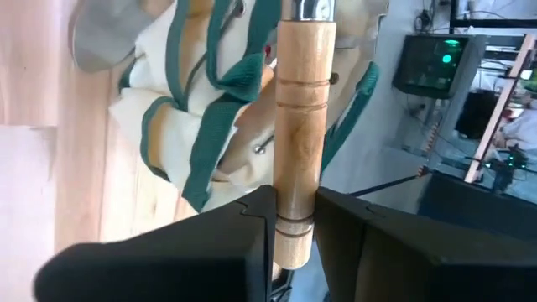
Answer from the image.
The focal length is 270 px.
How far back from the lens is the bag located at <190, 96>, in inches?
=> 6.2 inches.
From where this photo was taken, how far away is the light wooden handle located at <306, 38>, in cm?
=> Close to 7.0 centimetres.
